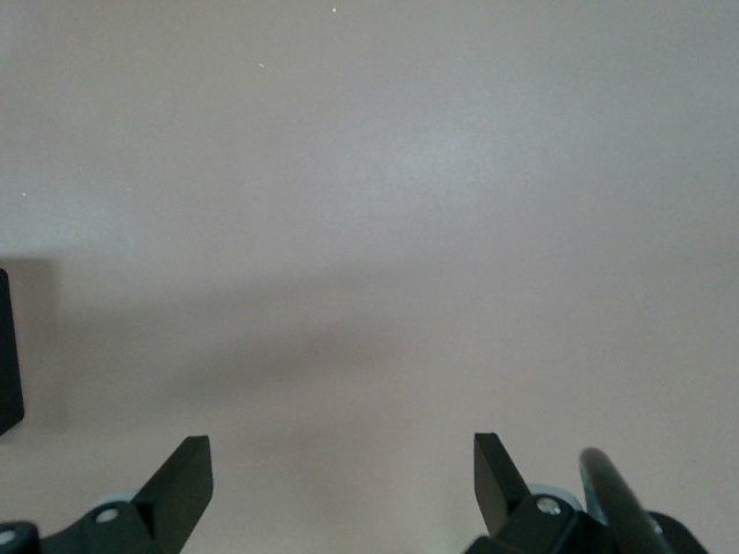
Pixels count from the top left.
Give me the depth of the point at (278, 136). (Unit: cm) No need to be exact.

58

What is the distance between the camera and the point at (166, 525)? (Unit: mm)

119

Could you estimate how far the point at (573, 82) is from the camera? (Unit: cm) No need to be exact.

57

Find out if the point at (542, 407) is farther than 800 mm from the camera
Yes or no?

no

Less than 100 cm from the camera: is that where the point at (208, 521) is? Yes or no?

yes

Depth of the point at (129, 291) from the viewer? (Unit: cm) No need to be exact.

62

